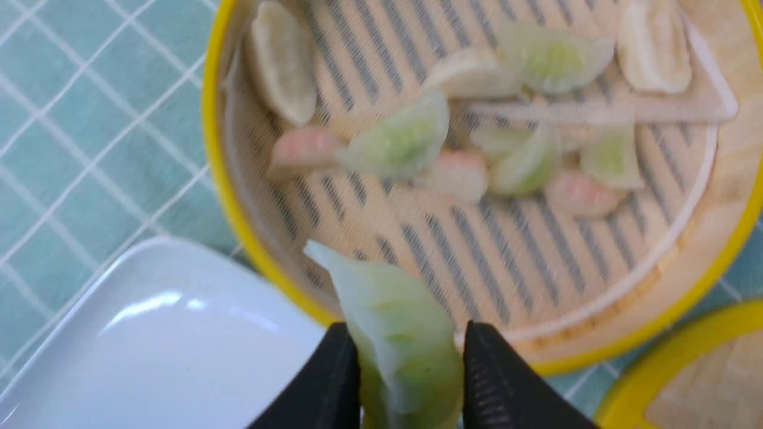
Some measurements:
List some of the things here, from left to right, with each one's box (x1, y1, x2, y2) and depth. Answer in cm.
white plate: [0, 238, 324, 429], 29.9 cm
round bamboo steamer: [202, 0, 763, 375], 27.1 cm
pale pink dumpling: [267, 127, 345, 181], 26.9 cm
pale pink dumpling: [412, 151, 489, 203], 25.8 cm
pale pink dumpling: [544, 169, 627, 217], 26.2 cm
round bamboo steamer: [596, 300, 763, 429], 27.9 cm

